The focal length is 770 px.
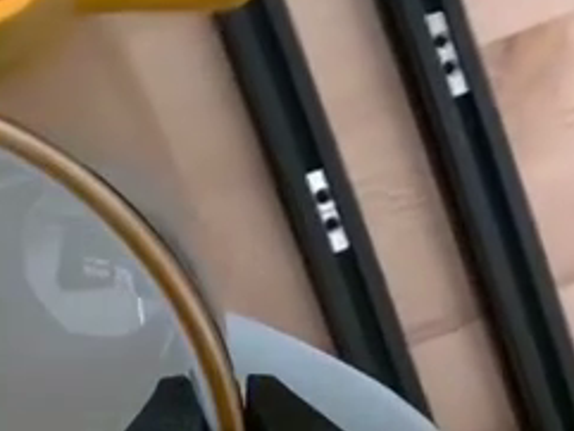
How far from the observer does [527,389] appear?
27.8 cm

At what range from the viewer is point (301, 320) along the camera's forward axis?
27.2 cm

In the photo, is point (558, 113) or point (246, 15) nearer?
point (246, 15)

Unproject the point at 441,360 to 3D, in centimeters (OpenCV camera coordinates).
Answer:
(5.4, 5.3, 28.6)

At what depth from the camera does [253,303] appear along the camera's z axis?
0.882 feet

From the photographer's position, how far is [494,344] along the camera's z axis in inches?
11.41

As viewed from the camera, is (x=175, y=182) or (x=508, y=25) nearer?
(x=175, y=182)

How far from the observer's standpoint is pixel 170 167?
10.30 inches

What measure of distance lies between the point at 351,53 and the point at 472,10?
46mm

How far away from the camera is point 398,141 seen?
281 millimetres

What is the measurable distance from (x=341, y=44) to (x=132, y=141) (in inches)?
3.12

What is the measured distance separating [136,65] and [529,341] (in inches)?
6.44

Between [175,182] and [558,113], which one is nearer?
[175,182]

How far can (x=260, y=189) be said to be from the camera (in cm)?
26.8

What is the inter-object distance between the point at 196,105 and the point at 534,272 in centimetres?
12.7

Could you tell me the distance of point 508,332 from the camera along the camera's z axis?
278 mm

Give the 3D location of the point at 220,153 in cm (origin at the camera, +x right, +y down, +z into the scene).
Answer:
(-2.4, -2.1, 26.5)

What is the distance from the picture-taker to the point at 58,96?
0.252m

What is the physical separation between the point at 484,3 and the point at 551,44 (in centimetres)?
2.8

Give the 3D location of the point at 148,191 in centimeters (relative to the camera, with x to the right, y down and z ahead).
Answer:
(-4.8, -0.8, 25.9)

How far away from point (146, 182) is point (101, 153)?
0.059 feet
